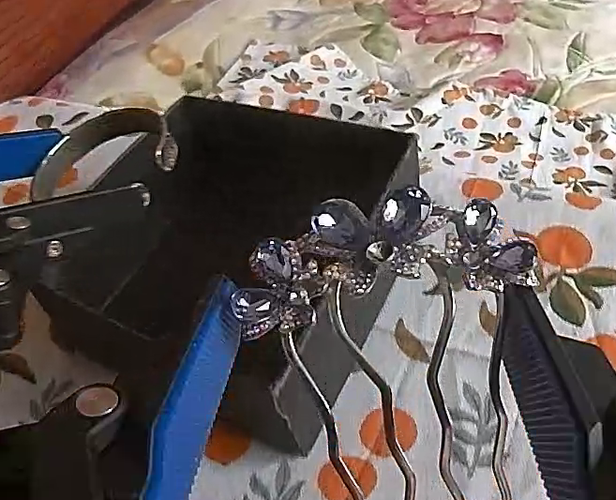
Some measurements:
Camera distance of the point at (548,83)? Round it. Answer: 78 cm
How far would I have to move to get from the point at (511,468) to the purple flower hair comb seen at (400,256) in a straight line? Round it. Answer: 12 cm
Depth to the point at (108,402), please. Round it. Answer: 8 cm
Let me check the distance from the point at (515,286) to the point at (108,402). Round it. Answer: 8 cm
